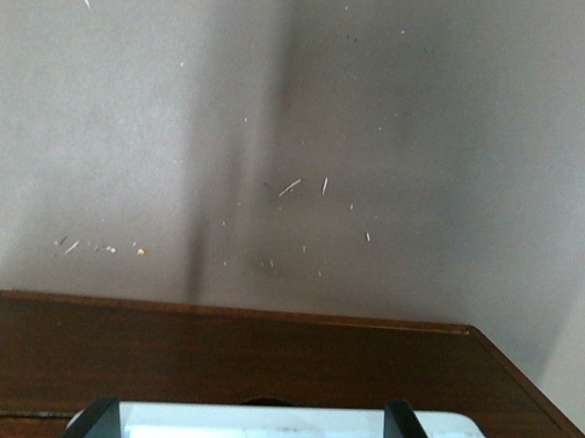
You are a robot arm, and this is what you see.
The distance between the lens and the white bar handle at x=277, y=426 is 165 millimetres.
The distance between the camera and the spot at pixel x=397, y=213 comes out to 307 millimetres.
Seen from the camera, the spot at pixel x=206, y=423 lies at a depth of 160 millimetres.
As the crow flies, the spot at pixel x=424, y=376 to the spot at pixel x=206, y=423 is 156 millimetres.
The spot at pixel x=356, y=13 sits 265 millimetres from the camera.
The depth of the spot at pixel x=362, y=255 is 313 millimetres.
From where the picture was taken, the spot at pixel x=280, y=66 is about 267 millimetres away.
